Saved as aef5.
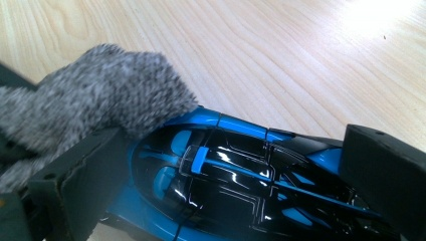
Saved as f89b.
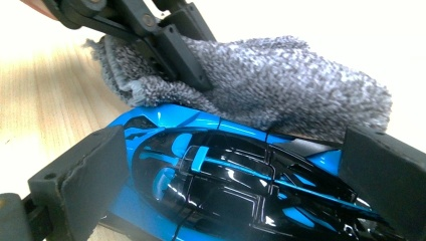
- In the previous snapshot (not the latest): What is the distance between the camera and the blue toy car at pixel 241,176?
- 3.4 in
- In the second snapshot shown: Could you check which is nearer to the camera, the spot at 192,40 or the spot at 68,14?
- the spot at 68,14
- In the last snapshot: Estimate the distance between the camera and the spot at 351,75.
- 3.7 in
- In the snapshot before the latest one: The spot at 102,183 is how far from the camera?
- 2.7 in
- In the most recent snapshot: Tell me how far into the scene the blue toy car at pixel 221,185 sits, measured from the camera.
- 3.3 in
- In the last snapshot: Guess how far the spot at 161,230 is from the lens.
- 3.3 in
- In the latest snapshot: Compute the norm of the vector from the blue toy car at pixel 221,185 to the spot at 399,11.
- 10.7 in
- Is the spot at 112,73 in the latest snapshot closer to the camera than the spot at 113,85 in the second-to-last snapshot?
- no
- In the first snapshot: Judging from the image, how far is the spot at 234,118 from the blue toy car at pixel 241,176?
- 1.2 in
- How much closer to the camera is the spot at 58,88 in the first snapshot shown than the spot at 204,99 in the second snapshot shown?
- 1.2 in
